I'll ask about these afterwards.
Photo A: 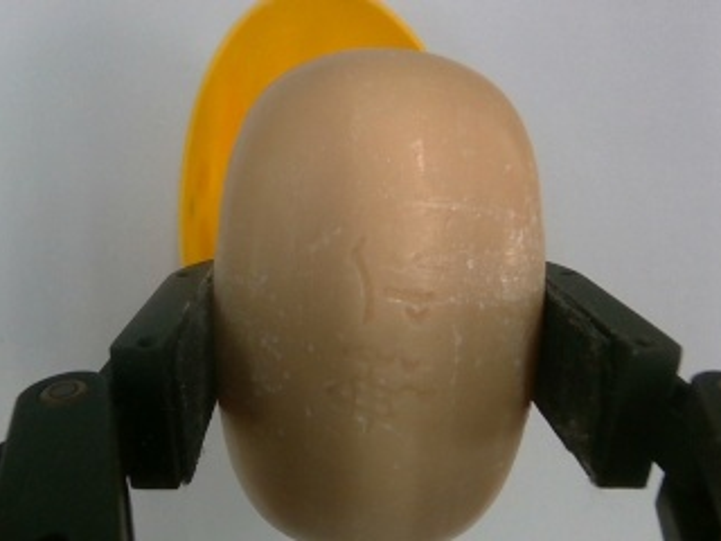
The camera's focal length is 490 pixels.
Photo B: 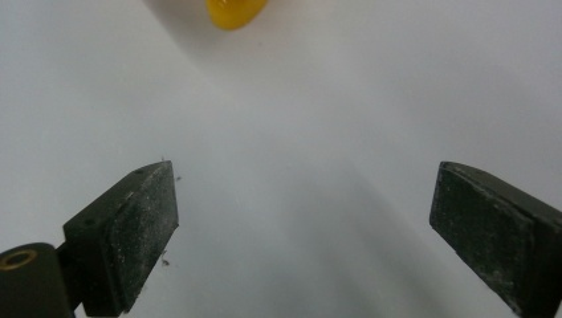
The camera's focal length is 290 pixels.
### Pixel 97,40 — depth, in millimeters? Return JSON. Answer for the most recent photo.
{"result_mm": 175}

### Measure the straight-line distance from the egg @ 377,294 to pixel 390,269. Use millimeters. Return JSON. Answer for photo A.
{"result_mm": 4}

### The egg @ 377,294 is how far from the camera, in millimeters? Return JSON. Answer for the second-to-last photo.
{"result_mm": 65}

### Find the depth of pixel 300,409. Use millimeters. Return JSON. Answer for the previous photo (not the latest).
{"result_mm": 68}

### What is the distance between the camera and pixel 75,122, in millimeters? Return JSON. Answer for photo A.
{"result_mm": 162}

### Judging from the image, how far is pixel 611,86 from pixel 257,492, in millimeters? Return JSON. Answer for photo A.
{"result_mm": 192}

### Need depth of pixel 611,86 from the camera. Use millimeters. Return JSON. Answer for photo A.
{"result_mm": 192}

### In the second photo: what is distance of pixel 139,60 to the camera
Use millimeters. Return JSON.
{"result_mm": 168}

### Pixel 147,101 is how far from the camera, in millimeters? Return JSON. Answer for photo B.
{"result_mm": 161}

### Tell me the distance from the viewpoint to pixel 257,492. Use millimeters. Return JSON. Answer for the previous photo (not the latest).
{"result_mm": 77}

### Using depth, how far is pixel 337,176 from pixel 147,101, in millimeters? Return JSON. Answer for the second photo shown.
{"result_mm": 112}

